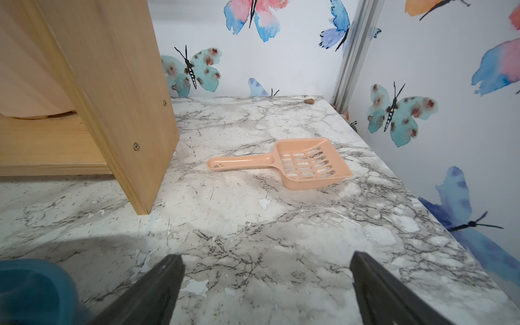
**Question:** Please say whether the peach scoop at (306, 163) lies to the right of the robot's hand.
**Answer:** yes

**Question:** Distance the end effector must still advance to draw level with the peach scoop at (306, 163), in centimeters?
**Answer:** 18.7 centimeters

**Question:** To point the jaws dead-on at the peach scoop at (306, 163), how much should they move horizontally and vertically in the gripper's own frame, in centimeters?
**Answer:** right by 6.9 centimeters, down by 4.0 centimeters

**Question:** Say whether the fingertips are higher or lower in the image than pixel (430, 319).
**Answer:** higher

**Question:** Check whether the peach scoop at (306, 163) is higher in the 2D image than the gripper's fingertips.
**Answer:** yes

